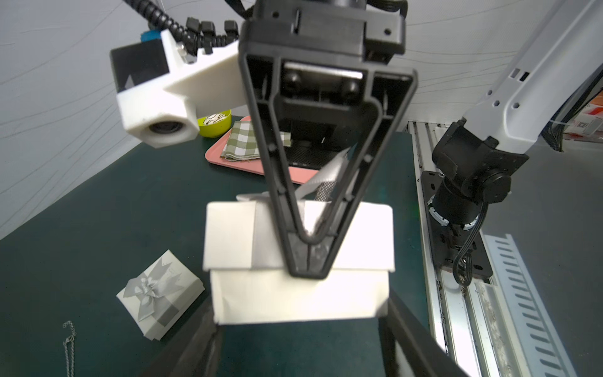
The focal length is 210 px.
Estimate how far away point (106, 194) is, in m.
0.457
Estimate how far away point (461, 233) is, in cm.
32.0
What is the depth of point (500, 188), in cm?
25.4
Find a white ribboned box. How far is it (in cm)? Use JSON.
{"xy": [158, 295], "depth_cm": 26.6}
